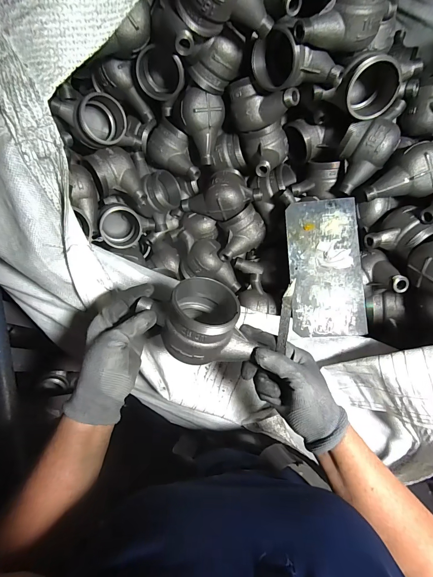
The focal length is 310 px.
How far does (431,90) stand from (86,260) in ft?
1.952

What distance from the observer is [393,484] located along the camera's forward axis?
0.321 metres

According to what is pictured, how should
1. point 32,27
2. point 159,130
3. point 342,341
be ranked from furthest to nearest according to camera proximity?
point 159,130, point 342,341, point 32,27

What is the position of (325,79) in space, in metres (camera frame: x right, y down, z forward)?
(0.159, -0.305, 0.446)

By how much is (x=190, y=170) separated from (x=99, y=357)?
1.400ft

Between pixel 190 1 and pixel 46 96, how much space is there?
22.2cm

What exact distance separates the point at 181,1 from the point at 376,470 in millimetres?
609

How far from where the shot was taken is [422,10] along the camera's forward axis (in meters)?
0.708

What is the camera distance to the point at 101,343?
0.323 metres

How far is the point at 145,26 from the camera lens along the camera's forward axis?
459mm

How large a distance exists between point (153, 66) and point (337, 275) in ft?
1.669

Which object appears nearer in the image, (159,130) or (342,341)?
(342,341)

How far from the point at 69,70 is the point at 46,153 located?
91 mm

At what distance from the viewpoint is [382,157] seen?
0.505 meters

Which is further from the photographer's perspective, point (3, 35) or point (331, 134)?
point (331, 134)

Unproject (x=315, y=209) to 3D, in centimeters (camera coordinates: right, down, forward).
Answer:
(17.7, -14.0, 54.5)

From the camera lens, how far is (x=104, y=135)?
59.6 centimetres

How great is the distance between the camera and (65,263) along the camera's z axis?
41.3 cm

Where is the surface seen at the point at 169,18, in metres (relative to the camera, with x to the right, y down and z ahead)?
(-0.065, -0.373, 0.422)

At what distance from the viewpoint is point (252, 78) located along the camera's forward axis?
1.602 ft

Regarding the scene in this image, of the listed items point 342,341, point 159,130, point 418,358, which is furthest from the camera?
point 159,130

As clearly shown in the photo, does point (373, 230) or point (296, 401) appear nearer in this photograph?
point (296, 401)

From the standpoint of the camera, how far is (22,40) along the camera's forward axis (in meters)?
0.313
